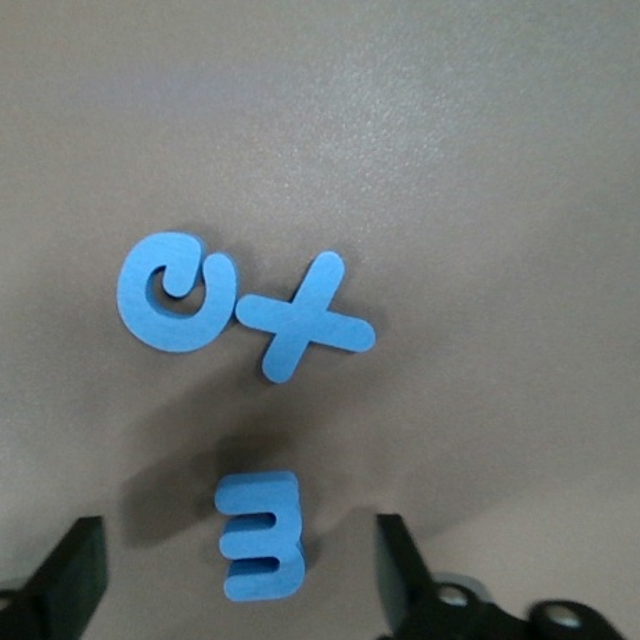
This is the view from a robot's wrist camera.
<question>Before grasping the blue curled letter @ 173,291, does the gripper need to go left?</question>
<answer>Yes.</answer>
